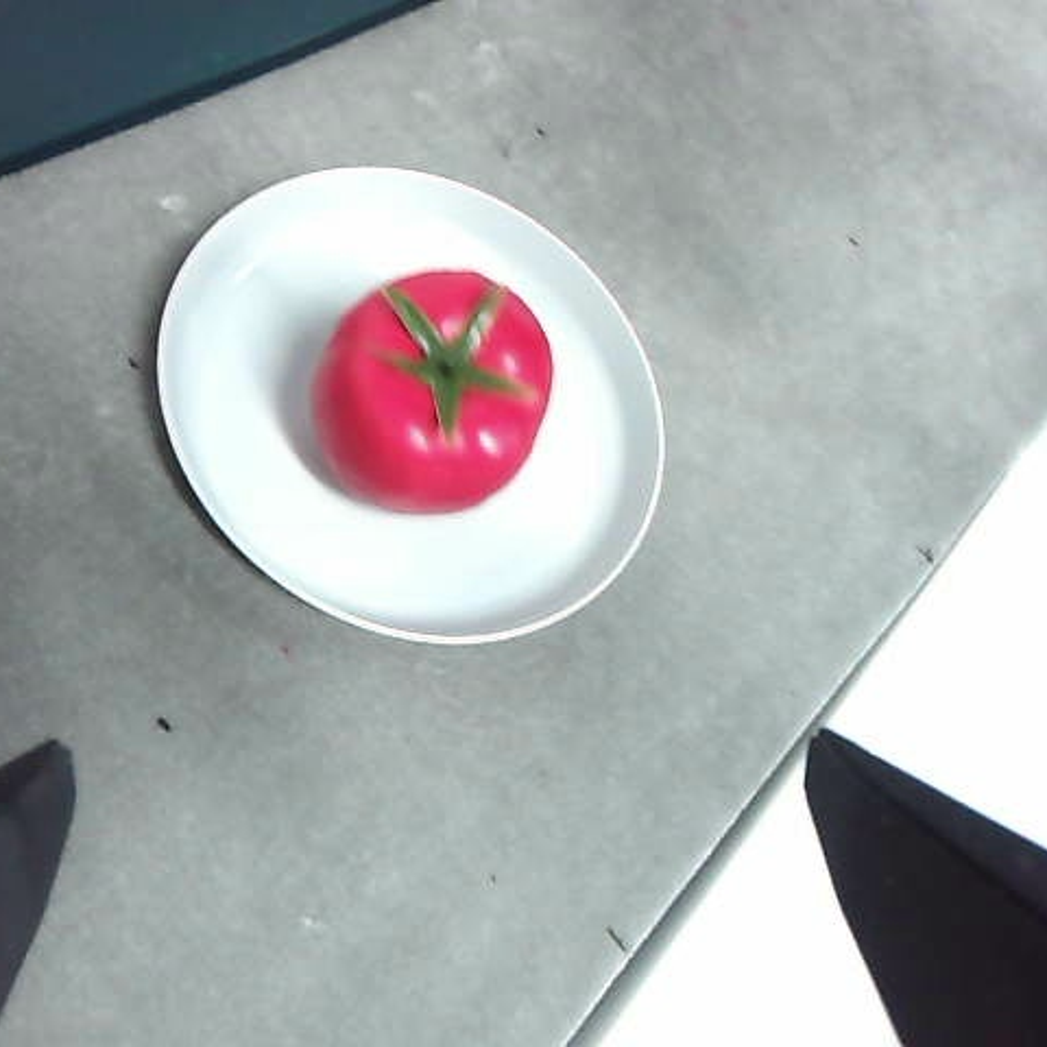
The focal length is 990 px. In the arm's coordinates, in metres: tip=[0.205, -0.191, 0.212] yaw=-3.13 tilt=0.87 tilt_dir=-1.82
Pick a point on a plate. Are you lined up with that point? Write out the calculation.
Plate: pixel (254, 330)
Going straight down, the gripper lands at: (261, 918)
Error right in the picture ≈ -0.020 m
Error up in the picture ≈ 0.193 m
Picture right, in the arm's axes = (cos(yaw), sin(yaw)) = (cos(-3.13), sin(-3.13)) = (-1.000, -0.012)
Picture up, in the arm's axes = (-sin(yaw), cos(yaw)) = (0.012, -1.000)
Move = error right × picture right + error up × picture up = -0.020 × (-1.000, -0.012) + 0.193 × (0.012, -1.000) = (0.022, -0.193) m
Target = tip + move = (0.205, -0.191) + (0.022, -0.193) = (0.227, -0.384) m
Distance to move = √(0.022² + (-0.193)²) = 0.194 m
Lined up (within 0.02 m)? 0.194 ≥ 0.02, so no
